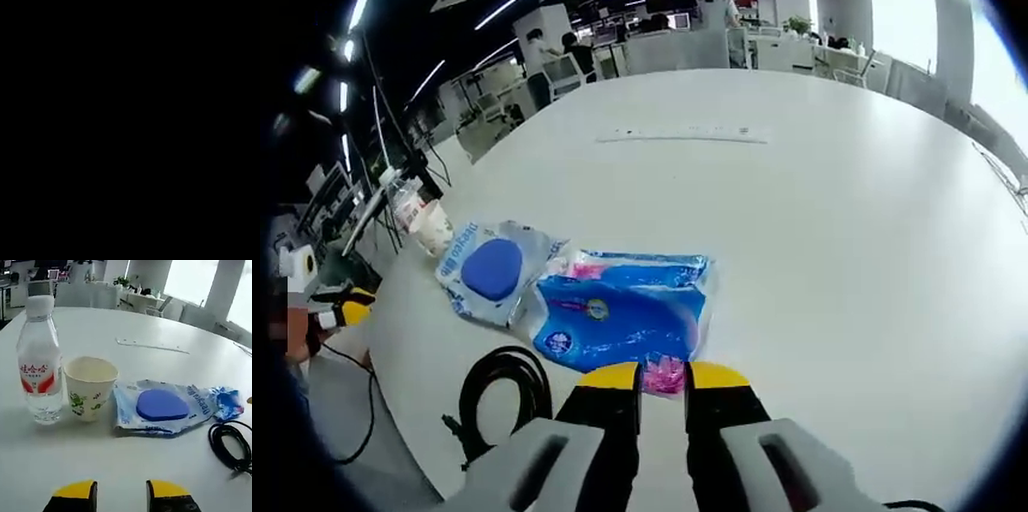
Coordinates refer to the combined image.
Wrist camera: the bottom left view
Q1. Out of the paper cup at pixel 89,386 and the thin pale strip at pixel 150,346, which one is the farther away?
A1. The thin pale strip

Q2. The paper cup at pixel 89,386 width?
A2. About 6.3cm

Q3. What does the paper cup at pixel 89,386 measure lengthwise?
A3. About 9.0cm

